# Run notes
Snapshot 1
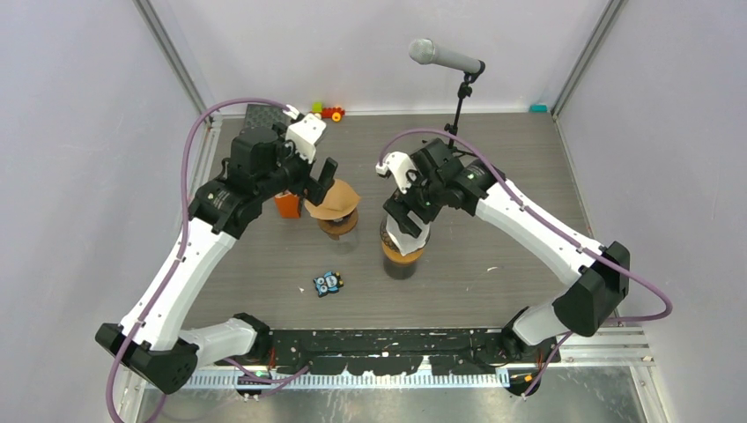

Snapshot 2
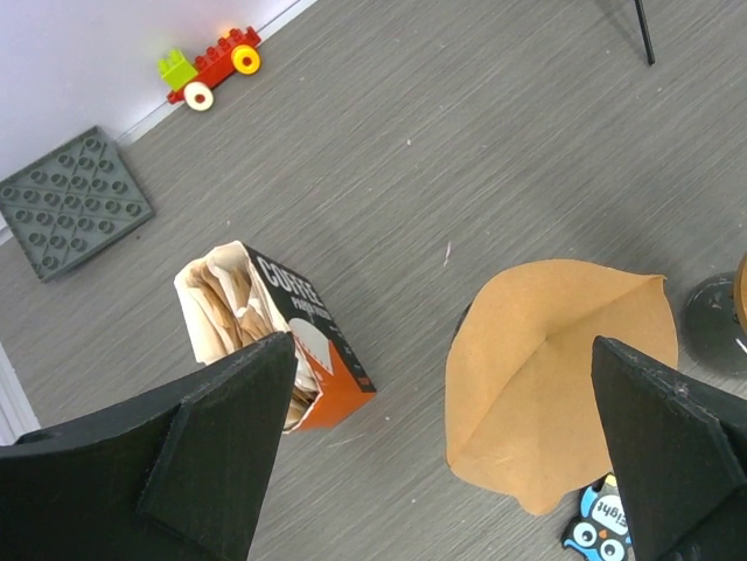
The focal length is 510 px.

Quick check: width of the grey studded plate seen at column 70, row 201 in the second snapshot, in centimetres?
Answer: 13.1
